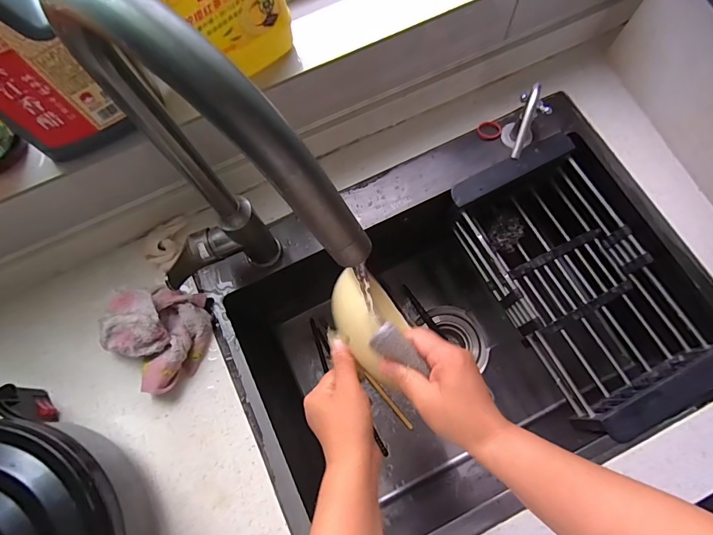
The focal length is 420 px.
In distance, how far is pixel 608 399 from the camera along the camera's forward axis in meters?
0.557

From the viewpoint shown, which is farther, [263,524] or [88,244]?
[88,244]

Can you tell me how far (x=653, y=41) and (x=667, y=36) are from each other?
22 millimetres

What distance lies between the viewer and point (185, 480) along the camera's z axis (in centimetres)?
48.4

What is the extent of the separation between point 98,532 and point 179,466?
0.126 m

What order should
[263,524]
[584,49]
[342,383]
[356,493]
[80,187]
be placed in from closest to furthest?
[356,493]
[342,383]
[263,524]
[80,187]
[584,49]

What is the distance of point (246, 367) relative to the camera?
0.524 m

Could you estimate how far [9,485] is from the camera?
0.374 m

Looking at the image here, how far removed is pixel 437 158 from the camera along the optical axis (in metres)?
0.609

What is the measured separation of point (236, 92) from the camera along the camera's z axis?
15.9 cm

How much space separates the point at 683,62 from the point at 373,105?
16.00 inches

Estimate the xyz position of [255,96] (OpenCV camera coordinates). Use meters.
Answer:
(-0.039, -0.066, 0.163)

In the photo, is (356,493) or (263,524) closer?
(356,493)

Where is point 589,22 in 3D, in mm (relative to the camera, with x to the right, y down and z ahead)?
(362, -381, 646)

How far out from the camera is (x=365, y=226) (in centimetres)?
57.4

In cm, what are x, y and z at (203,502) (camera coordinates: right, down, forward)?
(-17.6, 27.1, 47.6)

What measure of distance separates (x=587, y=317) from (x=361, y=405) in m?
0.398

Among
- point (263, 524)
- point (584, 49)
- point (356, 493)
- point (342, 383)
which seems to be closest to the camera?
point (356, 493)

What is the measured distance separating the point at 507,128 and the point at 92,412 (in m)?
0.673

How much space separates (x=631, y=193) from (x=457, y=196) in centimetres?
24.3

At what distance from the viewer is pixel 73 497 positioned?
37.3 centimetres

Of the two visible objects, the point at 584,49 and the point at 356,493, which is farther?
the point at 584,49

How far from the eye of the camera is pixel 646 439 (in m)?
0.476
